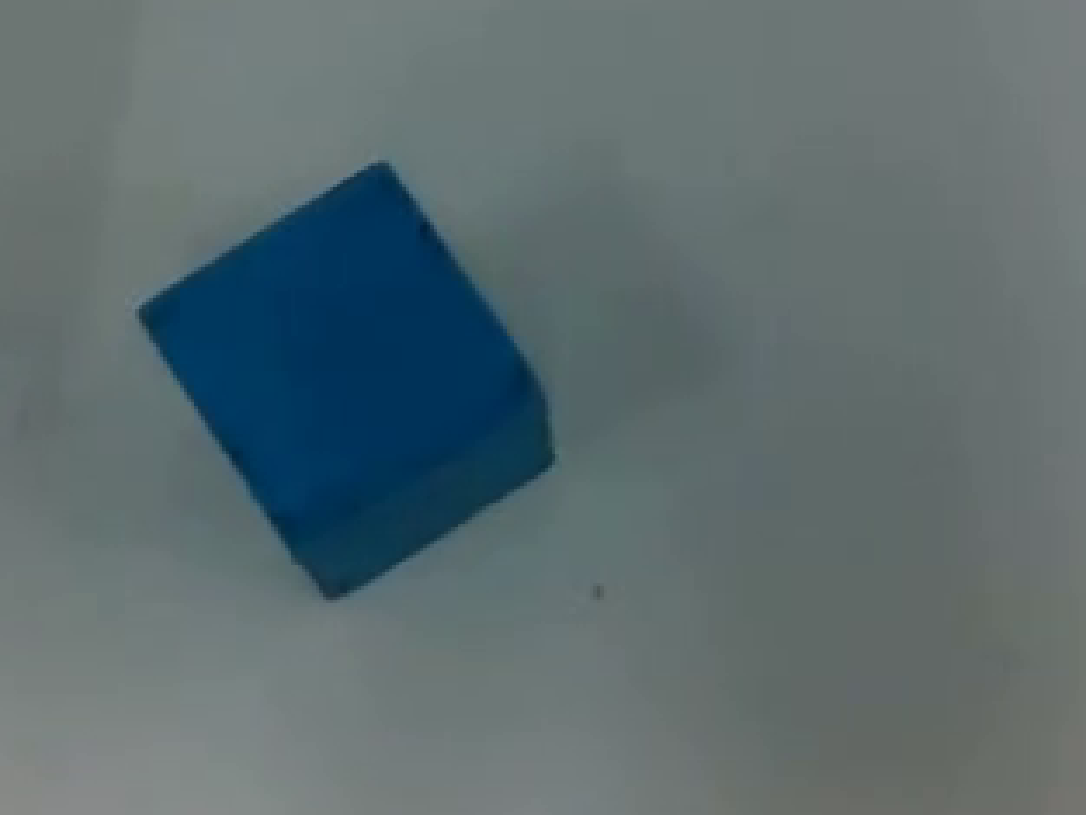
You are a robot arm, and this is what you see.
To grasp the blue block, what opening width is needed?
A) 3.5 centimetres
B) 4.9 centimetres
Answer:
B
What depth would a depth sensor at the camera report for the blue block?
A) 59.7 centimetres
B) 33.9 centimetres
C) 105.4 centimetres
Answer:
B
